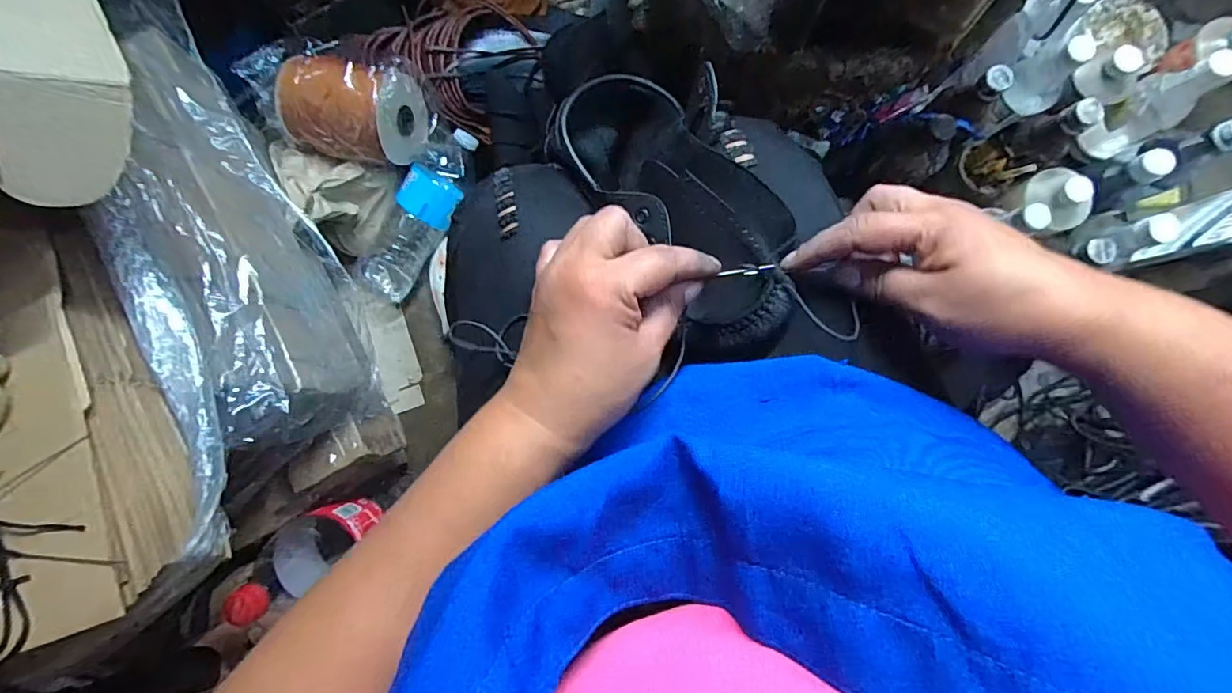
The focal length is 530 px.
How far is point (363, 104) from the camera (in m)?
0.593
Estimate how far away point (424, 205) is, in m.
0.685
